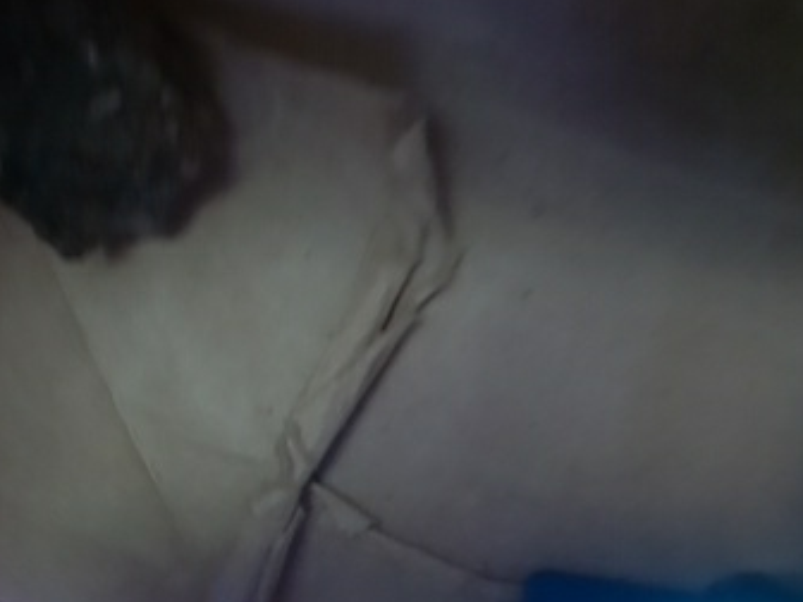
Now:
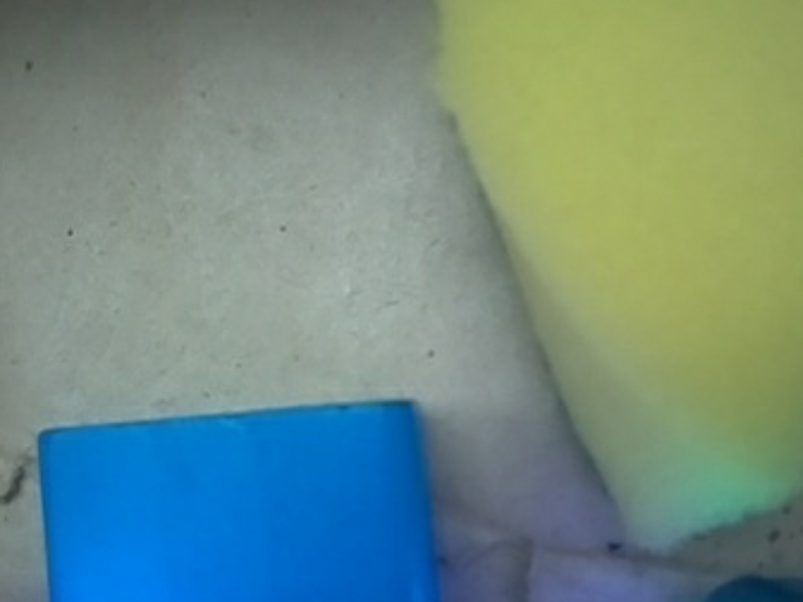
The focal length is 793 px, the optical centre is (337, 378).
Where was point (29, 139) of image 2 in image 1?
[518, 352]
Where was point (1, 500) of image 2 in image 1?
[448, 593]
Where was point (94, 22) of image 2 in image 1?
[582, 276]
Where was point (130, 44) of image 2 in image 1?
[606, 302]
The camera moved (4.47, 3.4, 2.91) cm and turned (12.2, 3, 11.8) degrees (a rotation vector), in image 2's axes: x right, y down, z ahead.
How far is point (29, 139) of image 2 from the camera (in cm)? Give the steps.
In image 1: (518, 352)
Lens distortion: small
With the camera's turn undone = (518, 352) rotated by (-12.2, -3, -11.8) degrees = (485, 488)
Parallax in x = 485 - 29 = 456 px
Pixels from centre = 485 - 337 = 148 px
Depth = (focal length * move right - pixels from centre * move ahead) / parallax = (793 * 4.47 - 148 * 2.91) / 456 = (3544.71 - 430.68) / 456 = 3114.03 / 456 = 6.8 cm
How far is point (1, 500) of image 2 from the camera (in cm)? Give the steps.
In image 1: (448, 593)
Lens distortion: small
With the camera's turn undone = (448, 593) rotated by (-12.2, -3, -11.8) degrees = (476, 759)
Parallax in x = 476 - 1 = 475 px
Pixels from centre = 476 - 337 = 139 px
Depth = (focal length * move right - pixels from centre * move ahead) / parallax = (793 * 4.47 - 139 * 2.91) / 475 = (3544.71 - 404.49) / 475 = 3140.22 / 475 = 6.6 cm
